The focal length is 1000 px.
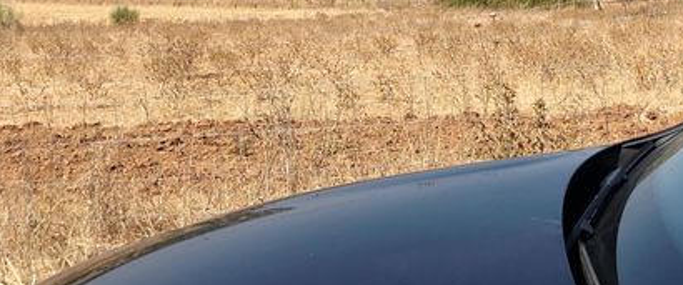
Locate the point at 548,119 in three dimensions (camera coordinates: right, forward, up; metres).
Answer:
(1.98, 9.47, 0.22)

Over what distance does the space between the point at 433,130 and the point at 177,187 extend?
8.54ft

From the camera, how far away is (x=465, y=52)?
54.7ft

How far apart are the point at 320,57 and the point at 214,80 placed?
10.3ft

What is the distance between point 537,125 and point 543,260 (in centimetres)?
585

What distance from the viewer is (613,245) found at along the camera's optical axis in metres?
1.78

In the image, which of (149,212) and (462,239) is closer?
(462,239)

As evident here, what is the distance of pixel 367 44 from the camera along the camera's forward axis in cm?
2022

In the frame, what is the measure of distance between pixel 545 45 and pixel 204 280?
1557 centimetres

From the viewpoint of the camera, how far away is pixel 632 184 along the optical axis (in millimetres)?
2136

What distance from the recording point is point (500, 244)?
187 cm

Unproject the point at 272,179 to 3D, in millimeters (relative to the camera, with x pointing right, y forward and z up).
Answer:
(-477, 6892, -253)

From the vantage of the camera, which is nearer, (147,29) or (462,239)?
(462,239)

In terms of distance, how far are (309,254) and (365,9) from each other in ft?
164

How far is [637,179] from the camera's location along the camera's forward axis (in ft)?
7.09

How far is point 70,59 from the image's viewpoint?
62.6ft

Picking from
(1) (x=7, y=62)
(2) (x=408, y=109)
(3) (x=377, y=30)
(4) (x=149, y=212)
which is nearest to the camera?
(4) (x=149, y=212)

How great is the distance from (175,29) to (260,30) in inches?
92.4

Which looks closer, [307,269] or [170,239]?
[307,269]

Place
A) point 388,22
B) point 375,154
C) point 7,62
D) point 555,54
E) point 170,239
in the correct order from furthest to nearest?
point 388,22
point 7,62
point 555,54
point 375,154
point 170,239

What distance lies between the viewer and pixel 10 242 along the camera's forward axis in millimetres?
5300

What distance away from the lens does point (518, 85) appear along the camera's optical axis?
42.6 ft

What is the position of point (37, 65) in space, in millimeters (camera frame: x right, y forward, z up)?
(-5545, 18289, 1399)
